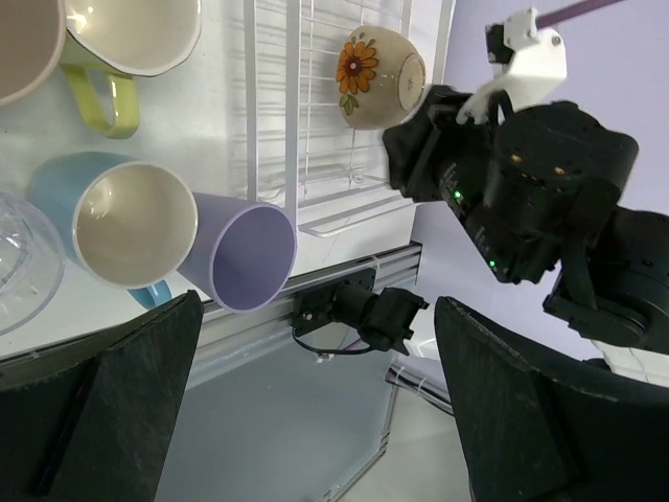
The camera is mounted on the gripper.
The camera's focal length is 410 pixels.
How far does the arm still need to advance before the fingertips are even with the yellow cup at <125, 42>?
about 0.190 meters
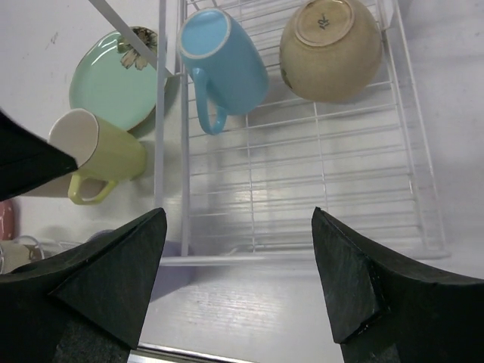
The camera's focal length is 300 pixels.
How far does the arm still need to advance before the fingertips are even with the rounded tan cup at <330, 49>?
about 0.203 meters
